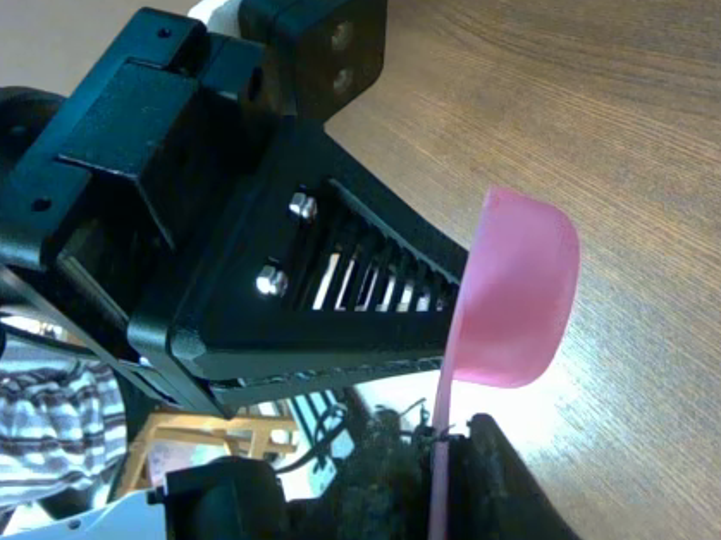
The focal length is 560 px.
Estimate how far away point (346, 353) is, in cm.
12.5
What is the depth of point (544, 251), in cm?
12.3
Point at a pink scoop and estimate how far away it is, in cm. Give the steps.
Pixel: (518, 286)
Edge pixels: (456, 305), (562, 335)
Size in the image = √((562 - 456)² + (335 - 305)²) = 110 px
True size ≈ 2.4 cm
Distance from the camera = focal length × true size / size in the image = 560 × 2.4 / 110 = 12.2 cm
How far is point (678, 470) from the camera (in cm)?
27.4
